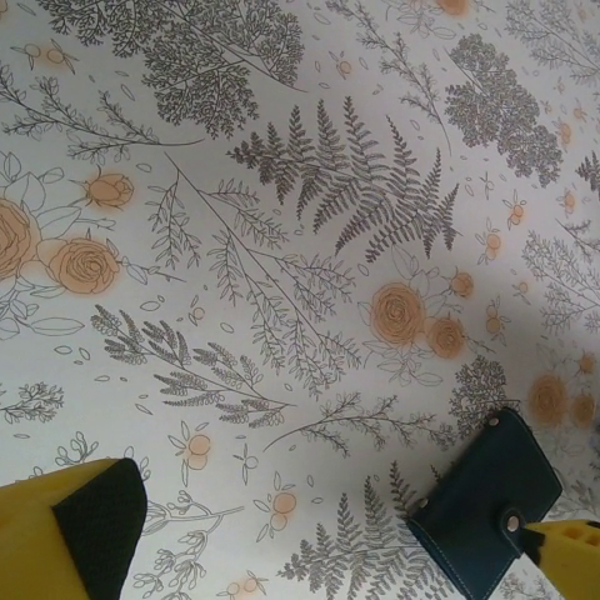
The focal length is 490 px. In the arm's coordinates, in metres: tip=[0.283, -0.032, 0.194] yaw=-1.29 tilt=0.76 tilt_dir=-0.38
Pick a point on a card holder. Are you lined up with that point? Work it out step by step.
Card holder: at (484, 506)
Spot straight below the gripper: (201, 408)
Error right in the picture: about 0.171 m
Error up in the picture: about -0.071 m
Picture right, in the arm's axes = (cos(yaw), sin(yaw)) = (cos(-1.29), sin(-1.29)) = (0.277, -0.961)
Picture up, in the arm's axes = (-sin(yaw), cos(yaw)) = (0.961, 0.277)
Move = error right * picture right + error up * picture up = 0.171 * (0.277, -0.961) + (-0.071) * (0.961, 0.277) = (-0.021, -0.184) m
Target = tip + move = (0.283, -0.032) + (-0.021, -0.184) = (0.262, -0.216) m
Length of the move = sqrt((-0.021)^2 + (-0.184)^2) = 0.185 m
Lined up (within 0.02 m)? 0.185 >= 0.02, so no
